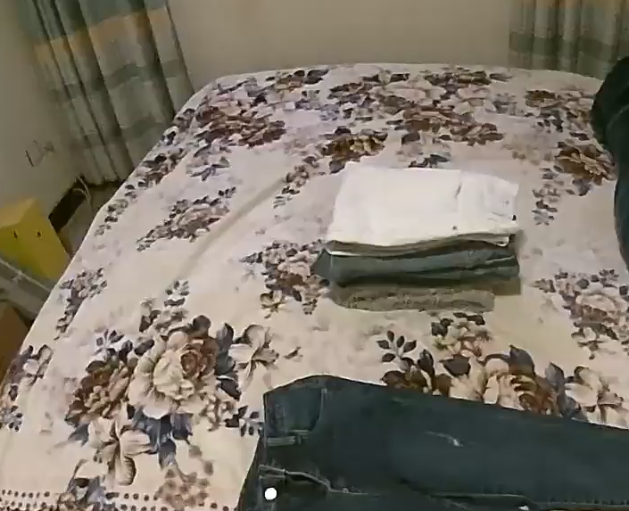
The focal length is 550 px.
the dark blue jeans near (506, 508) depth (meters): 0.611
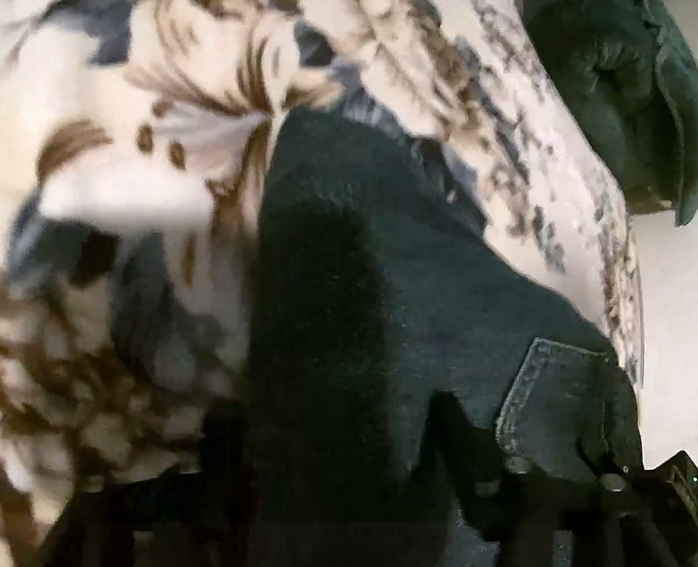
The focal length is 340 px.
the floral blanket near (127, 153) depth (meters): 0.100
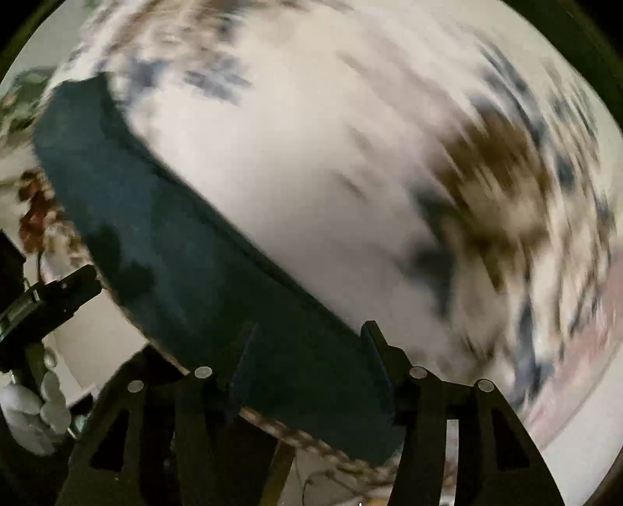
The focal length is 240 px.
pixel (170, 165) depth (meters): 0.200
